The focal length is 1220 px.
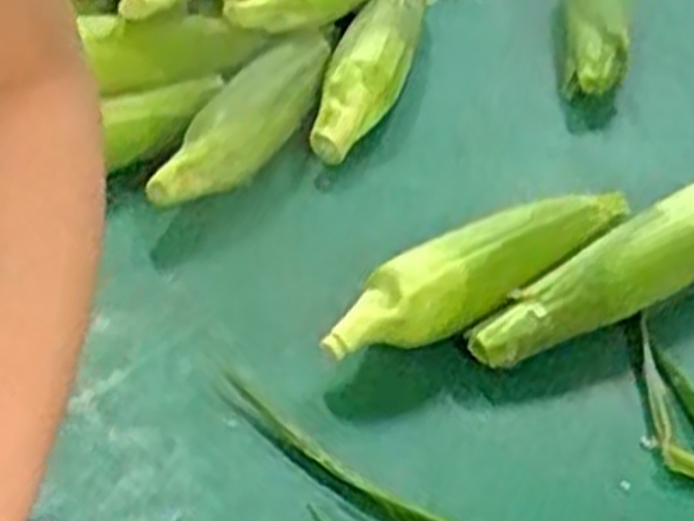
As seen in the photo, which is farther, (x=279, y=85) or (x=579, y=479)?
(x=279, y=85)

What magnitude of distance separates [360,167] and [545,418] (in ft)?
0.778

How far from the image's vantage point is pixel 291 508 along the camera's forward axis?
0.642 meters

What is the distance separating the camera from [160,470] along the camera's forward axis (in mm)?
658

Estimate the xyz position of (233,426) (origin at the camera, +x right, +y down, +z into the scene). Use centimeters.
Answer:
(-6.3, 9.2, 68.1)

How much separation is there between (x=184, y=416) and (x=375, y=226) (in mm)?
227

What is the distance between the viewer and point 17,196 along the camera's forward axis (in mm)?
342

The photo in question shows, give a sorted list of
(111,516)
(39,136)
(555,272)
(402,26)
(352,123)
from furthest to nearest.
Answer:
(402,26)
(352,123)
(555,272)
(111,516)
(39,136)

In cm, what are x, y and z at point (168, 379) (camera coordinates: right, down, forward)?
(-10.4, 6.9, 71.5)

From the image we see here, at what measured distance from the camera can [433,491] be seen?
26.13 inches

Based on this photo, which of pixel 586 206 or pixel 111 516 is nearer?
pixel 111 516

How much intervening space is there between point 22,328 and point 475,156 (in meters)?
0.679

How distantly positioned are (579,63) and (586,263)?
0.925ft

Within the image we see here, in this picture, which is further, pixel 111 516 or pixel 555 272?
pixel 555 272

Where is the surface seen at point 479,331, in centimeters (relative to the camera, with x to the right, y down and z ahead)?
(7.8, 4.2, 71.9)

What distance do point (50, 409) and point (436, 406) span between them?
0.417 meters

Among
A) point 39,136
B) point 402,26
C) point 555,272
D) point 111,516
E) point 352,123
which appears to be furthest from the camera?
point 402,26

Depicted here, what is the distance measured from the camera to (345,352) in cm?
71.5

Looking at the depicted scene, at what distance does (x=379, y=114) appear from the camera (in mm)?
891

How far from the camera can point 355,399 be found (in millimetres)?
709

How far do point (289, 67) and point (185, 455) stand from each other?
0.350 m

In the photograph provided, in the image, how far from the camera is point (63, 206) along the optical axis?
34.7 cm

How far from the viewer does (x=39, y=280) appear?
0.337 meters
